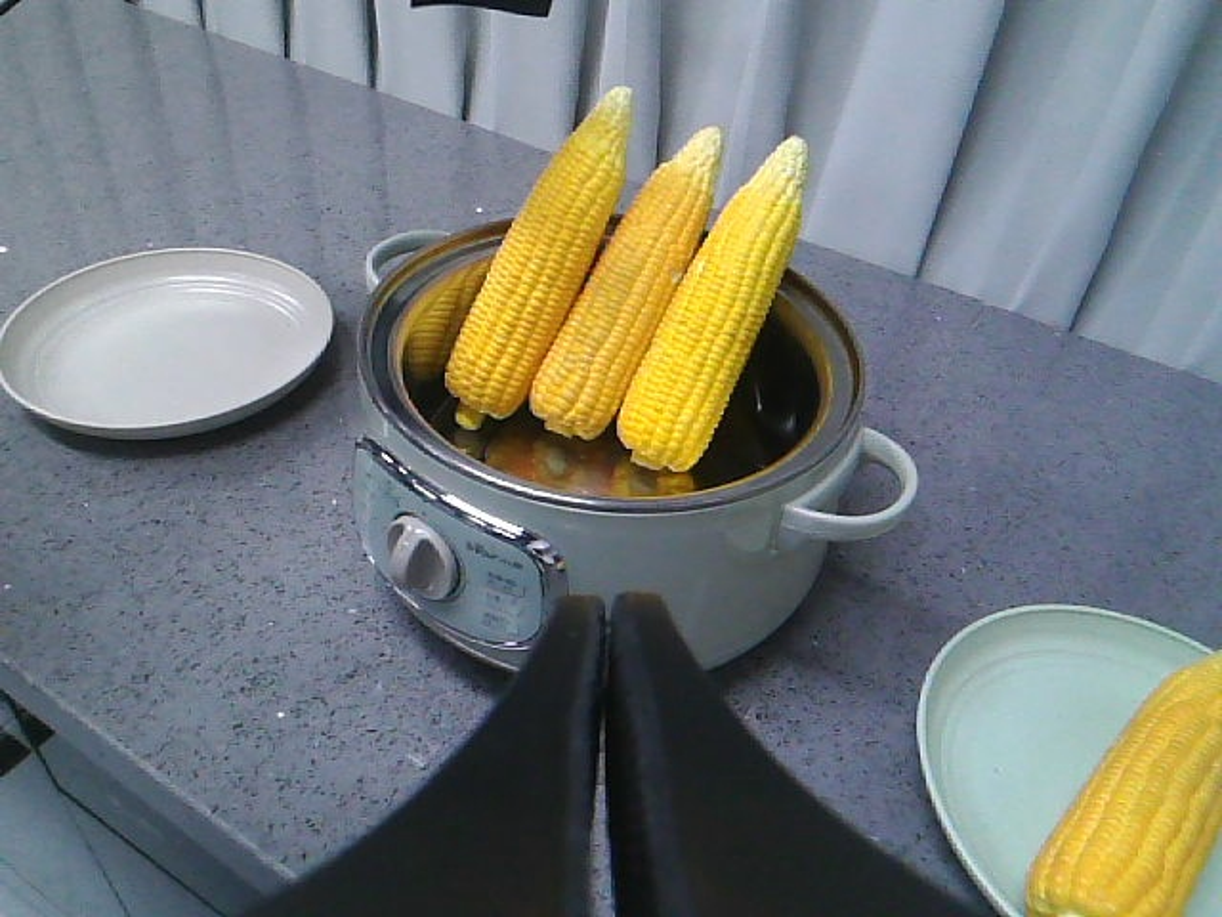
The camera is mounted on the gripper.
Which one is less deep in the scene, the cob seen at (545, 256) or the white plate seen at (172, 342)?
cob
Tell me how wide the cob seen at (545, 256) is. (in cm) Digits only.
4.6
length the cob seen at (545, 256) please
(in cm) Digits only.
19.5
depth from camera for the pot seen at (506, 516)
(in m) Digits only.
0.373
